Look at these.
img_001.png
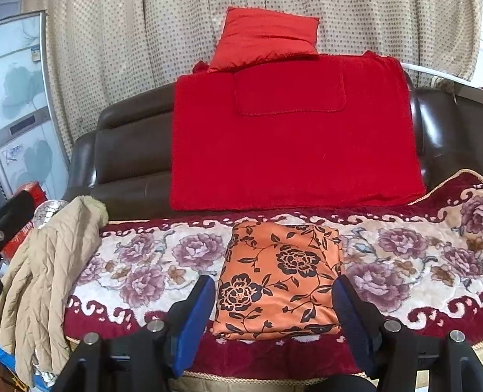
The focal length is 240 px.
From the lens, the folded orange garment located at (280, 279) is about 37.0 cm away.
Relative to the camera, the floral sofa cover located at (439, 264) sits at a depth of 37.2 cm.
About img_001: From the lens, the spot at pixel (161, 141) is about 84.2 cm away.
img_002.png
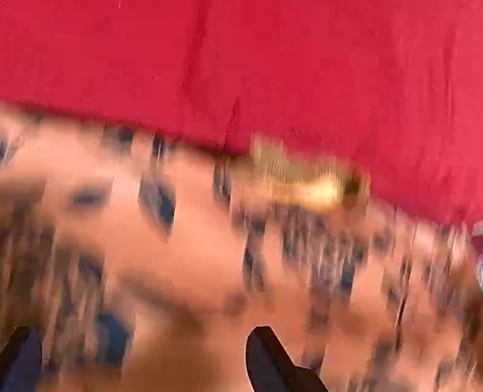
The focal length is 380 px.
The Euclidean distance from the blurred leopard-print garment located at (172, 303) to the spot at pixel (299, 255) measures 9.5 cm.
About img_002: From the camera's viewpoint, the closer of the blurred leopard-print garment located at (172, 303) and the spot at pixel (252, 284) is the blurred leopard-print garment located at (172, 303).
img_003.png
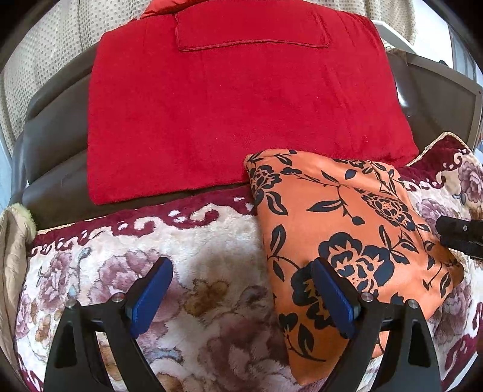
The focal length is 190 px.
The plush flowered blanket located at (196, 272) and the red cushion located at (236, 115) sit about 28.1 cm from each other.
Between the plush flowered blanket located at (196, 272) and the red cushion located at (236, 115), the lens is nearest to the plush flowered blanket.
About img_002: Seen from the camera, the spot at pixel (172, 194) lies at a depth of 19.5 cm.
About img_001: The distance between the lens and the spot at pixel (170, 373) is 6.1 cm.
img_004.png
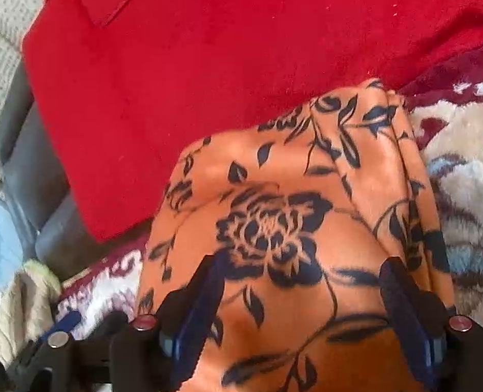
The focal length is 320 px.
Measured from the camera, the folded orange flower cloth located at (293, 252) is 15.8 cm away.
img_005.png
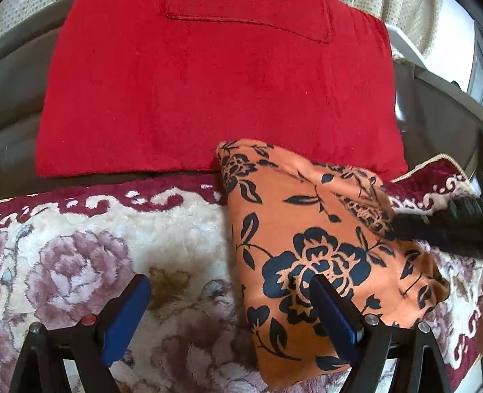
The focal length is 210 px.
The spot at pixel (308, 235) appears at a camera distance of 15.2 cm.
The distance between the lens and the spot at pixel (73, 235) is 18.6 cm.
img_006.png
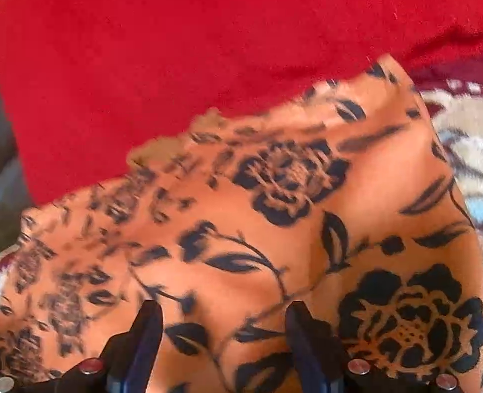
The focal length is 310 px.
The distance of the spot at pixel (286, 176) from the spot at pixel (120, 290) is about 12.7 cm.
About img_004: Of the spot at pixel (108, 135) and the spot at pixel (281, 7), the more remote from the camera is the spot at pixel (108, 135).
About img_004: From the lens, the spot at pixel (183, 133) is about 42.1 cm away.
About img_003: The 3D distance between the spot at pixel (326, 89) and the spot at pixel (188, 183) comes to 36.0 cm.
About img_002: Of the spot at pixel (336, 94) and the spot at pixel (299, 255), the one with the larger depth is the spot at pixel (336, 94).
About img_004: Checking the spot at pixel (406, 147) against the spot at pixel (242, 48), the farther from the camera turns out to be the spot at pixel (242, 48).
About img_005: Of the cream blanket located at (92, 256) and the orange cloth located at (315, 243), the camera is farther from the cream blanket.
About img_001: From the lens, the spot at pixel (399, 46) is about 73.3 cm away.
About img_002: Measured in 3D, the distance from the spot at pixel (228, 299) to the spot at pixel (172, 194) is 6.2 cm.
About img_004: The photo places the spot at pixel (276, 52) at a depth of 31.9 cm.
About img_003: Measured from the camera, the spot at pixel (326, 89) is 31.3 cm away.
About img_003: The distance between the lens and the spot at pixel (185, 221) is 25.4 cm.
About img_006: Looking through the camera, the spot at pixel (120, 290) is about 17.6 cm away.
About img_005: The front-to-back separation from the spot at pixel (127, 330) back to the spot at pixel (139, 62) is 22.5 cm.
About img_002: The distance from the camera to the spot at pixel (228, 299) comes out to 17.7 cm.
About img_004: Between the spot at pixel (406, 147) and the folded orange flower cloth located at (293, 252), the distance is 8.5 cm.
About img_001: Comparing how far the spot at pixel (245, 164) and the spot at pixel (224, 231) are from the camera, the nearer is the spot at pixel (224, 231).
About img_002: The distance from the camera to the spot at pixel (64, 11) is 22.1 cm.
